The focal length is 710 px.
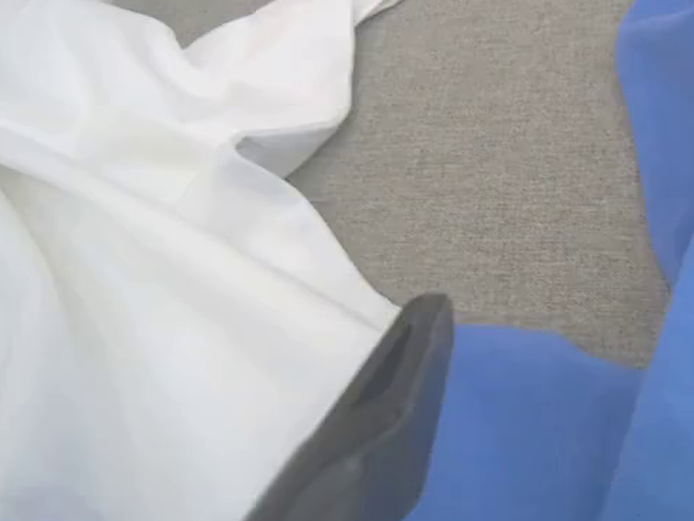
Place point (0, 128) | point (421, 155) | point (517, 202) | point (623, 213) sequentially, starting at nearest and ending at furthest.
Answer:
point (623, 213) → point (517, 202) → point (421, 155) → point (0, 128)

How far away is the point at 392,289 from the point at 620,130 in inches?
3.44

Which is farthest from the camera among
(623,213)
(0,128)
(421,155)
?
(0,128)

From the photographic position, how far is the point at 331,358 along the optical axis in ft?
0.67

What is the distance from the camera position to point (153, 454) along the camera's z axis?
0.21 metres

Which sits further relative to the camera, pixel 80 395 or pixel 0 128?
pixel 0 128

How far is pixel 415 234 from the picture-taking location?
0.23 metres

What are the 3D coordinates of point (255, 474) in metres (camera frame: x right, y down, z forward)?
(-0.022, 0.056, 0.201)

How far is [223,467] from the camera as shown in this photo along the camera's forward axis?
0.673 feet

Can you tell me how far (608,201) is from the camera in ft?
0.66

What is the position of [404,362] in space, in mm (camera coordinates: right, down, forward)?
(7, 13, 94)

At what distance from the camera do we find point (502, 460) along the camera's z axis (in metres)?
0.18

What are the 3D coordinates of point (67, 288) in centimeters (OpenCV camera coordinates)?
(-8.0, 0.8, 24.7)

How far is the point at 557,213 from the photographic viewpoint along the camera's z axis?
0.682ft

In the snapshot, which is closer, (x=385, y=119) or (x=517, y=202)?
(x=517, y=202)

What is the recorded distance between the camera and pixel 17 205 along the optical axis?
268 millimetres

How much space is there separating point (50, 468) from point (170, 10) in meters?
0.24

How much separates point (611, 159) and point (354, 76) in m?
0.12

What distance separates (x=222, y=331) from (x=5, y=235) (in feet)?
0.26

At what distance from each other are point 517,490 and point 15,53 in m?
0.24

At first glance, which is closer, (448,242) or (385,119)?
(448,242)

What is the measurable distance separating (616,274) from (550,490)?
62mm

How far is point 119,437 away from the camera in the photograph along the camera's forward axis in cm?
22.0
